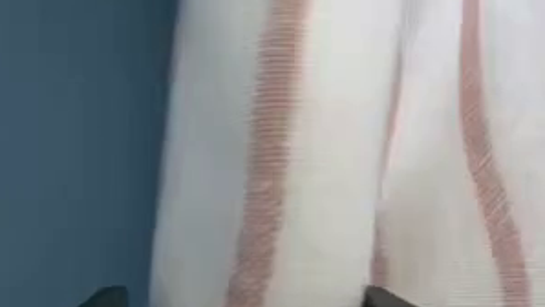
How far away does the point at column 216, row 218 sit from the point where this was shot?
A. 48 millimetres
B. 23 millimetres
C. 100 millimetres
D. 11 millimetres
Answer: C
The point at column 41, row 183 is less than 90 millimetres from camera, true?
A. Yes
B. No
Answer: B
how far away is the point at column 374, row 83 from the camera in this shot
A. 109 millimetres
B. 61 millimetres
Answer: A
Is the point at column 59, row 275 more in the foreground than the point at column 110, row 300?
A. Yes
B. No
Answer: B
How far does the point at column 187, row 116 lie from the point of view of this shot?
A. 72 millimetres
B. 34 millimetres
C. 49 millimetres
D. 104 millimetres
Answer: D
